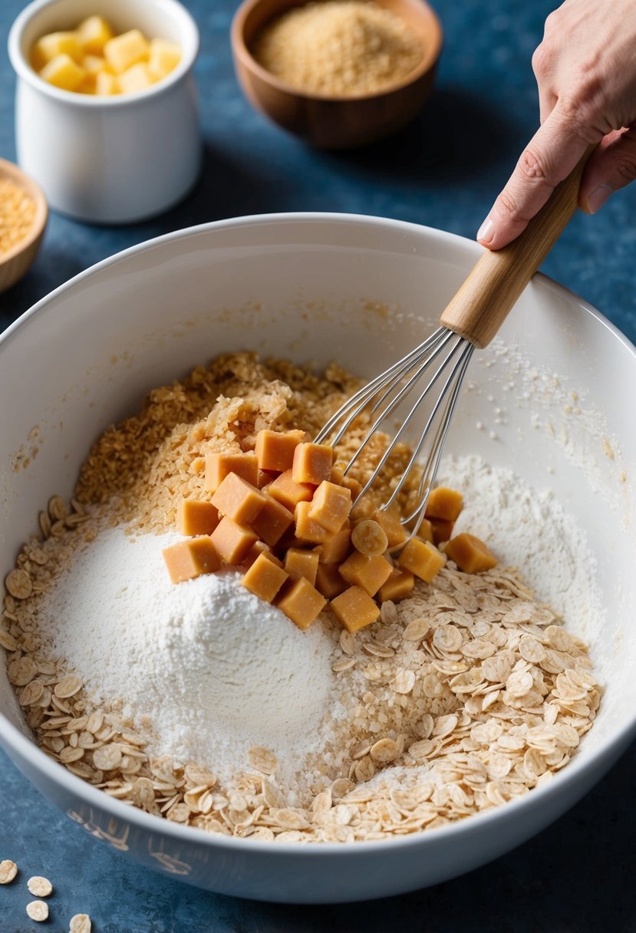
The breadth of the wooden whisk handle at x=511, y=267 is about 2.2 cm.
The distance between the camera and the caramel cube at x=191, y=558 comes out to 63.1 cm.
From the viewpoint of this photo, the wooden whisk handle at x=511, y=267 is 65.5 cm away.
